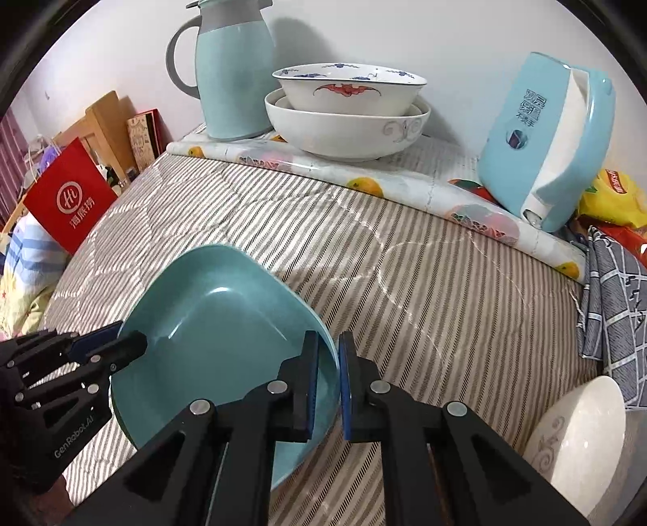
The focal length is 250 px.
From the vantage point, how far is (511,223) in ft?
0.622

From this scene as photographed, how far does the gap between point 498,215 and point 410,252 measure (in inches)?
3.98

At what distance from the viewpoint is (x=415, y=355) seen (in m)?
0.162

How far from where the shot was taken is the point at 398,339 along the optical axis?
16.8 cm

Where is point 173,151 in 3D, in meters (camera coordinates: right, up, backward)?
(-0.248, 0.197, -0.304)

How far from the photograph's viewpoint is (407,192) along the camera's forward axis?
21.8 cm

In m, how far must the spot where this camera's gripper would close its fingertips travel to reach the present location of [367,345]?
0.047

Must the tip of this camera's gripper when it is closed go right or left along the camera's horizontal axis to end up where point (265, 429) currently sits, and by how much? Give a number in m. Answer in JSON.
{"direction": "left", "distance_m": 0.018}

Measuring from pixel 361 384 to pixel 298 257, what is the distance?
141 mm

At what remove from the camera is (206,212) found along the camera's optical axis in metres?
0.239

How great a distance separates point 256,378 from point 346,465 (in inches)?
3.21

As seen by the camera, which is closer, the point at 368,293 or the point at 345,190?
the point at 368,293

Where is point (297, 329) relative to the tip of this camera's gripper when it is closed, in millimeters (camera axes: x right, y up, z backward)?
(-19, 6, -10)

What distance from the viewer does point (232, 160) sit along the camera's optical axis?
27.2 centimetres

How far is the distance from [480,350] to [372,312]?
0.092 meters

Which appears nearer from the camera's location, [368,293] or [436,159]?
[368,293]

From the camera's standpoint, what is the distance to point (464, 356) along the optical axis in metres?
0.159

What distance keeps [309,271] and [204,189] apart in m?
0.178

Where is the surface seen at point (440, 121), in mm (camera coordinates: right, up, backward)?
(171, 237, -302)

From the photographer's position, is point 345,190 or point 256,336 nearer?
point 256,336

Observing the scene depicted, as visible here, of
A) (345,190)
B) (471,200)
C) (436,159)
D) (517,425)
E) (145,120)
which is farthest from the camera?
(145,120)

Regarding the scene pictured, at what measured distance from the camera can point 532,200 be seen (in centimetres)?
18.5

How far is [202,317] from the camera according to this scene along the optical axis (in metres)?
0.152

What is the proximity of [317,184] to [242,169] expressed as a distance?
103mm

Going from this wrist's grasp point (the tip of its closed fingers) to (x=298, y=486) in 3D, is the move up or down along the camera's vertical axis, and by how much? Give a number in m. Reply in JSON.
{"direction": "down", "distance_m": 0.099}

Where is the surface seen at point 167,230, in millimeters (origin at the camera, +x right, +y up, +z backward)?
(-178, 50, -230)

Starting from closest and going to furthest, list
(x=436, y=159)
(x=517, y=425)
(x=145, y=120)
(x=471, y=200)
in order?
(x=517, y=425), (x=471, y=200), (x=436, y=159), (x=145, y=120)
